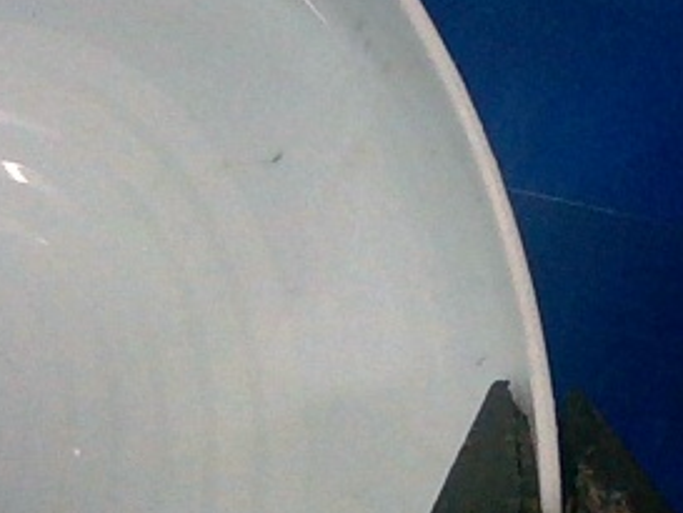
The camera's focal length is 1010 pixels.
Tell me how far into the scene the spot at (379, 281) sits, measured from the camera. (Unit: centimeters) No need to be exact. Approximately 11 cm
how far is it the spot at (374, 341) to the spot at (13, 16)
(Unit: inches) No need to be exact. Approximately 3 in
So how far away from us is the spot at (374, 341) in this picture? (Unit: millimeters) Approximately 112 mm
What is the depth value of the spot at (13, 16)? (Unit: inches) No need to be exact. Approximately 5 in
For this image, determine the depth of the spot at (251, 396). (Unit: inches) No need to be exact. Approximately 5 in
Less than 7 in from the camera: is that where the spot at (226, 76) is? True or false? True
